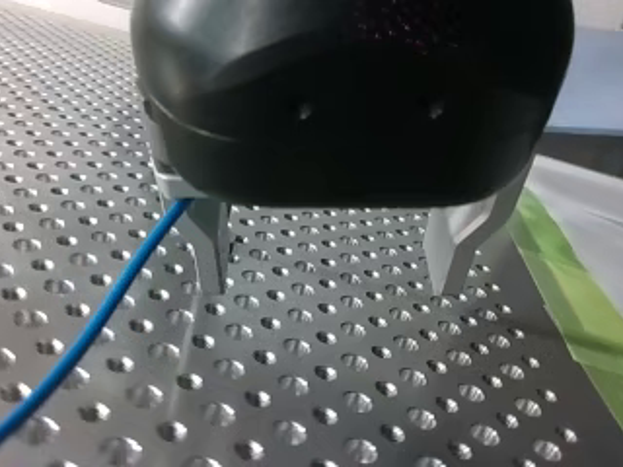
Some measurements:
[INFO] distance from camera to point (296, 240): 27.1 cm
[INFO] point (30, 199) or point (228, 442) farther away: point (30, 199)
[INFO] farther target (point (419, 211), point (359, 253)): point (419, 211)
[INFO] viewer distance to point (318, 263): 25.5 cm
